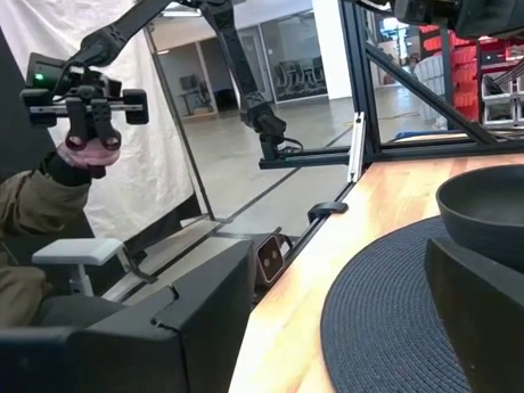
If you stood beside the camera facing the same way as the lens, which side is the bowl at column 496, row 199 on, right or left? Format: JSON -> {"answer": "right"}
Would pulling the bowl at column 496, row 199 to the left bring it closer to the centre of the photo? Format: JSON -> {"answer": "yes"}
